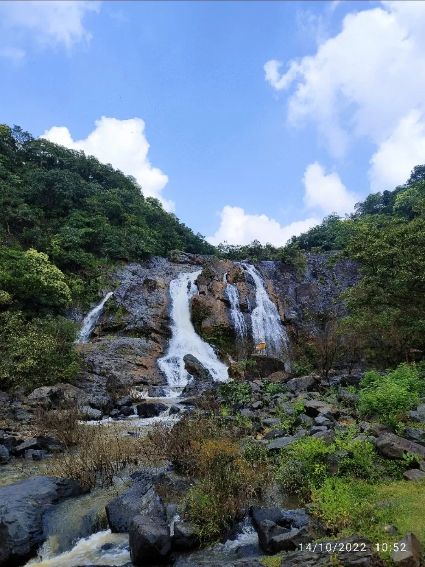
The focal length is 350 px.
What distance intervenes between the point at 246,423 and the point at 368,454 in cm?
391

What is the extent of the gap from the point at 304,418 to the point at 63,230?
25.6 metres

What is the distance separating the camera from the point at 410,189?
4128 centimetres

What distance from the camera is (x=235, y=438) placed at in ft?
22.9

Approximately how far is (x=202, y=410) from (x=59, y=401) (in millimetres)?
5070

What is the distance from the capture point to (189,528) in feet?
13.5

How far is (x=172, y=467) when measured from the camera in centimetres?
624

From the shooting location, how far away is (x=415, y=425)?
678 cm

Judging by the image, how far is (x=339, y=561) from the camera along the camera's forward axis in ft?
10.0

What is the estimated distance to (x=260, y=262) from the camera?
112 ft

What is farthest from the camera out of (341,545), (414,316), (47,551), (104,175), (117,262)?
(104,175)

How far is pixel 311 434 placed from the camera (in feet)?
22.6

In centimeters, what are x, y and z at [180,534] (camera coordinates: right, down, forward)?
(-38, 292, 405)

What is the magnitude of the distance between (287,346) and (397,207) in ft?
86.5

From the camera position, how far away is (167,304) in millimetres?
25406

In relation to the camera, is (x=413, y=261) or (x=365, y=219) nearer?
(x=413, y=261)

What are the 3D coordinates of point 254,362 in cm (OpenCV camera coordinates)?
(231, 436, 1938)

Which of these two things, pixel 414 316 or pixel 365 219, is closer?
pixel 414 316

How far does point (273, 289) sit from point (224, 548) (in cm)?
2551

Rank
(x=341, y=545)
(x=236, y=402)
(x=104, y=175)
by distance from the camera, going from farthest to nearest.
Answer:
(x=104, y=175) → (x=236, y=402) → (x=341, y=545)

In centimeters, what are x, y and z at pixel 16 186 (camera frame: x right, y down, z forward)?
(-1684, -833, 2994)

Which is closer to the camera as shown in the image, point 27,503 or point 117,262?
point 27,503

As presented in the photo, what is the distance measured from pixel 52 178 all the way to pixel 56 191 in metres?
1.20
